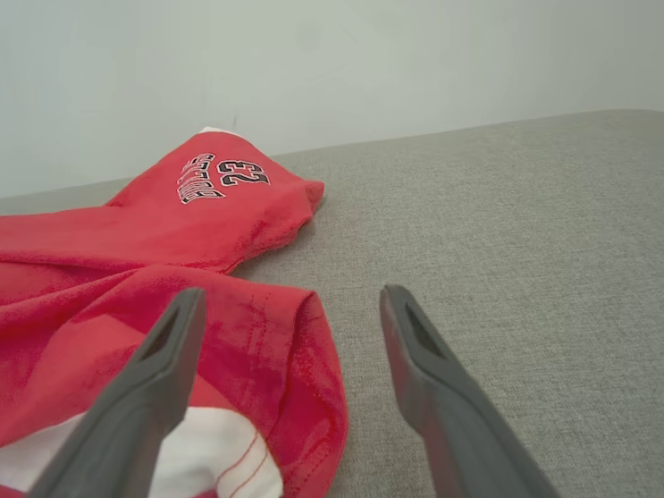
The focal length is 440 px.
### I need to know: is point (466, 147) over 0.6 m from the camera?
no

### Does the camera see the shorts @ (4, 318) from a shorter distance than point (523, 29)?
yes

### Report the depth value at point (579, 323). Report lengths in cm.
20.5 cm

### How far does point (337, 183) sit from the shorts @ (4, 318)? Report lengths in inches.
9.4 in

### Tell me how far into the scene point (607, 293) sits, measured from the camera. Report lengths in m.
0.218 m

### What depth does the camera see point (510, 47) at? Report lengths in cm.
57.5 cm

